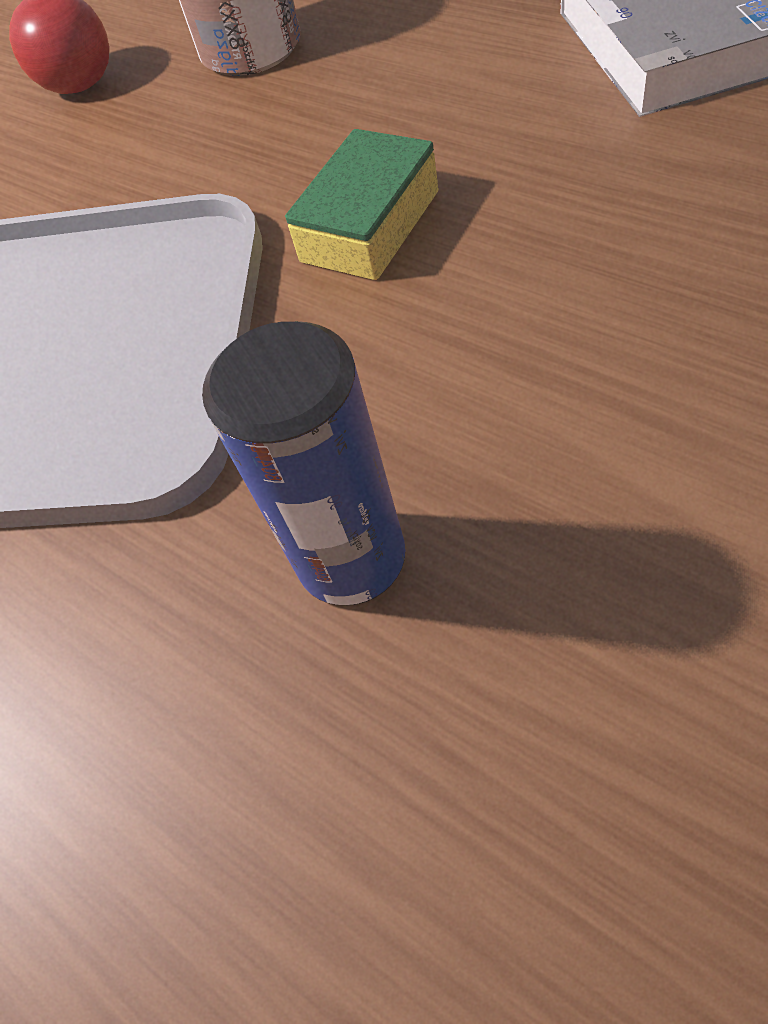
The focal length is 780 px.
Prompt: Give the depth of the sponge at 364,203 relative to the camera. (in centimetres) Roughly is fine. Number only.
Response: 45

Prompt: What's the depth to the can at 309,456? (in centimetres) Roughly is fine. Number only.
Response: 26

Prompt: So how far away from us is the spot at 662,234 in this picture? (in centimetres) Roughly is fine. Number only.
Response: 45

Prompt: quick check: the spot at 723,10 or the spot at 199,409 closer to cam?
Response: spot at 199,409

